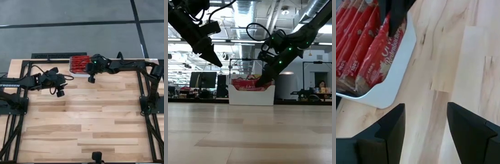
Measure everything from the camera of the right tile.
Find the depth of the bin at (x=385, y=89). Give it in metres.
Around 0.237 metres
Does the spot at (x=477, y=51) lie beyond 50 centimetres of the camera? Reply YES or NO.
NO
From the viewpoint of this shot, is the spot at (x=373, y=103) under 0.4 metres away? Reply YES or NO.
YES
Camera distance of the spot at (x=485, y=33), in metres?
Around 0.287 metres
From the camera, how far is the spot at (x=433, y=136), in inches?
Around 8.7 inches
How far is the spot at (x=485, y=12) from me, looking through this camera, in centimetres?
Around 30.9 centimetres
